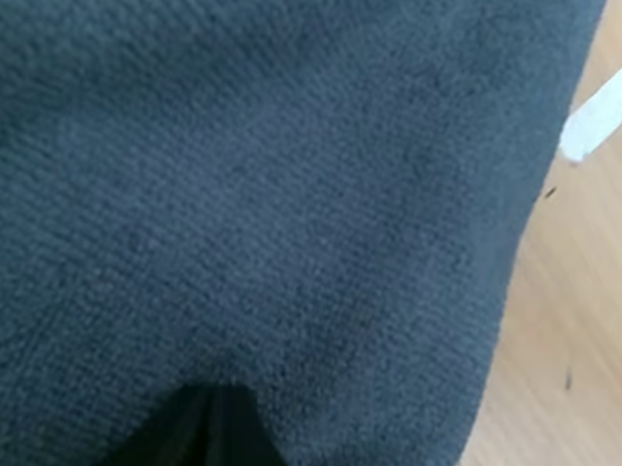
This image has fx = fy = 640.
> please estimate depth for the surface at (x=573, y=186)
Tell me briefly.
0.163m, roughly.
> Is the surface at (x=399, y=136) further back in the scene than the surface at (x=124, y=0)? Return a boolean.
true
> How far from the camera would you say the surface at (x=505, y=147) is? Tell me briefly.
About 0.147m.
> Camera-to-surface at (x=394, y=372) range? Tell me briefly.
0.129m.
> Depth reading at the surface at (x=241, y=334)? Tell me briefly.
Depth: 0.118m.
> Please tell me the depth of the surface at (x=264, y=173) as seen from the camera. Tell me briefly.
Somewhere near 0.123m.
> How long would a straight line from the surface at (x=399, y=136) to the surface at (x=264, y=173) be? Tell me briefly.
Best guess: 0.033m.
